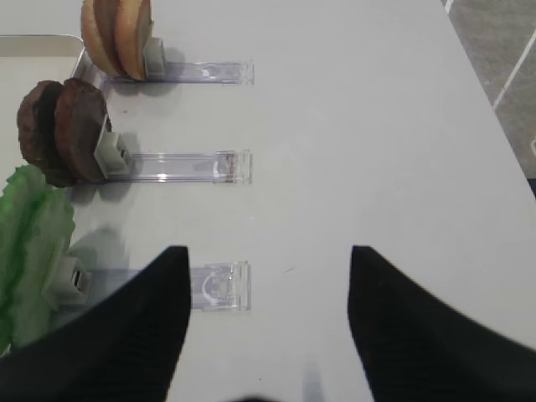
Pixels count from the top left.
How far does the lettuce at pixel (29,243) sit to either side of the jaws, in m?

0.142m to the left

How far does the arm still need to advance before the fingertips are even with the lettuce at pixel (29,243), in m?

approximately 0.112m

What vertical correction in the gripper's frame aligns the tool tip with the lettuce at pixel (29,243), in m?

0.053m down

